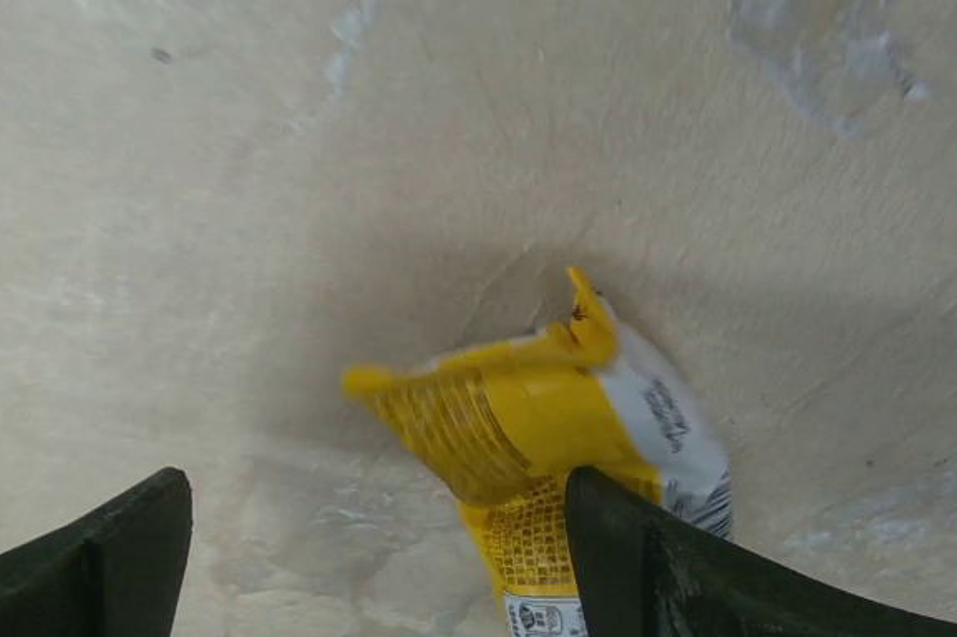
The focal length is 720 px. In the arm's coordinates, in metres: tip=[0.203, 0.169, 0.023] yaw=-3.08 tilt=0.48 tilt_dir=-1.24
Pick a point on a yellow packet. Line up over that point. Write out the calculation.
Yellow packet: at (561, 398)
Spot straight below the gripper: (391, 441)
Offset right in the image: about 0.035 m
Offset up in the image: about 0.024 m
Image right, in the arm's axes = (cos(yaw), sin(yaw)) = (cos(-3.08), sin(-3.08)) = (-0.998, -0.062)
Image up, in the arm's axes = (-sin(yaw), cos(yaw)) = (0.062, -0.998)
Move = offset right * image right + offset up * image up = 0.035 * (-0.998, -0.062) + 0.024 * (0.062, -0.998) = (-0.033, -0.026) m
New position = tip + move = (0.203, 0.169) + (-0.033, -0.026) = (0.170, 0.143) m
Distance to move = sqrt((-0.033)^2 + (-0.026)^2) = 0.042 m
Lined up already (within 0.02 m)? 0.042 >= 0.02, so no
